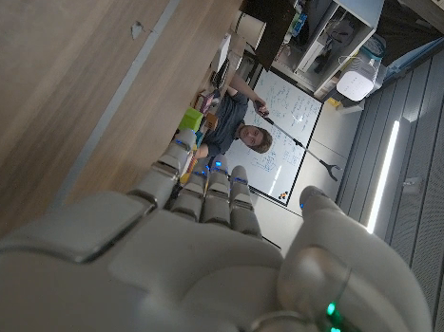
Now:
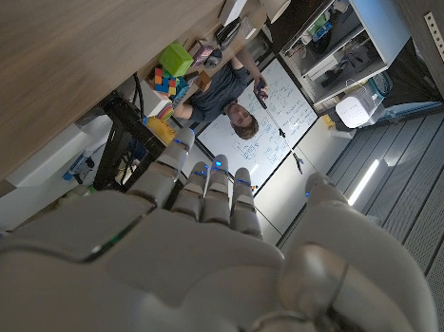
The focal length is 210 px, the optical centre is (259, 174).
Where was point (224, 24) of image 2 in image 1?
[217, 70]
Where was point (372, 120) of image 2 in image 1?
[377, 84]
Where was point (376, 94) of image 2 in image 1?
[373, 58]
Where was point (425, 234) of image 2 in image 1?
out of view
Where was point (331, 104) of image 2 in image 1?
[331, 86]
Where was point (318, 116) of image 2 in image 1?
[321, 102]
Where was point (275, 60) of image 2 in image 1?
[264, 69]
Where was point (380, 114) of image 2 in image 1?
[383, 74]
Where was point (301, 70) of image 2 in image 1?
[291, 67]
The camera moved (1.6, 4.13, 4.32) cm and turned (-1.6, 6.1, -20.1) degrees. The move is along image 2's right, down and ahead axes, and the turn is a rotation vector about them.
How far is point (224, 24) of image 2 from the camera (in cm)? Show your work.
In image 1: (217, 70)
Lens distortion: small, but non-square pixels can throw off triangulation
Estimated depth ≈ 65.2 cm
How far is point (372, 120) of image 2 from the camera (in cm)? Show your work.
In image 1: (377, 84)
Lens distortion: small, but non-square pixels can throw off triangulation
Estimated depth ≈ 212.8 cm
